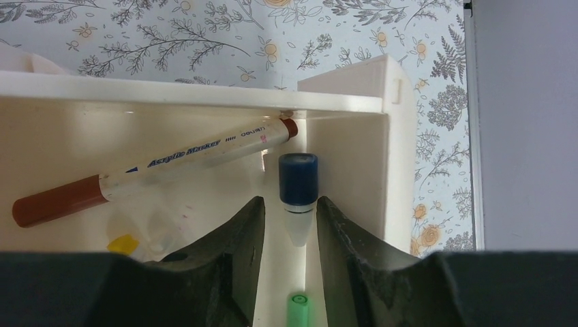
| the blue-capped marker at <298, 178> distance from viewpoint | 132 millimeters |
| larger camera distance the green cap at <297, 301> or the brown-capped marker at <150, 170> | The green cap |
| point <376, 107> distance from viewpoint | 106 millimeters |
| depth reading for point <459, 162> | 400 millimeters |
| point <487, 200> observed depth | 468 millimeters |
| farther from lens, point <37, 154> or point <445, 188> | Point <445, 188> |
